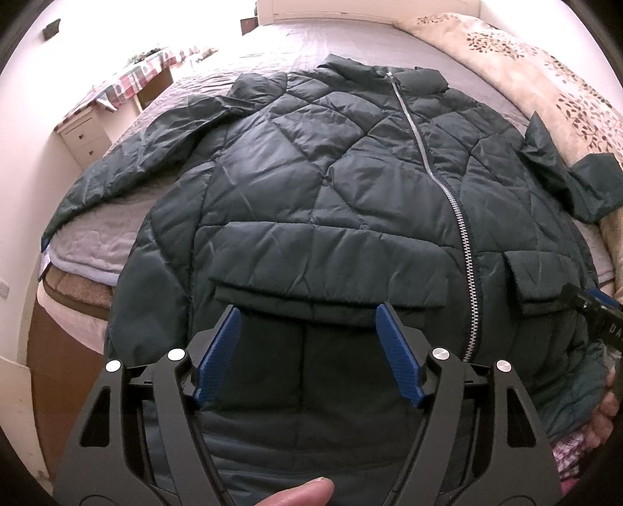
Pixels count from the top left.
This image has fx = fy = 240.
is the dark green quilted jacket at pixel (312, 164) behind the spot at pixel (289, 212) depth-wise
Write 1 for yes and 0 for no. 1
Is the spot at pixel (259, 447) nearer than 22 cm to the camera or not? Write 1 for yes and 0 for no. 1
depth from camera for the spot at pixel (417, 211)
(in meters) 0.164
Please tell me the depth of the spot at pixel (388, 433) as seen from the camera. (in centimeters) 11.5
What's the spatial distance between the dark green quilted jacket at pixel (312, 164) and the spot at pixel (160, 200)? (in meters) 0.141
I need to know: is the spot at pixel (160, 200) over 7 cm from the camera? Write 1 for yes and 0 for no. 1
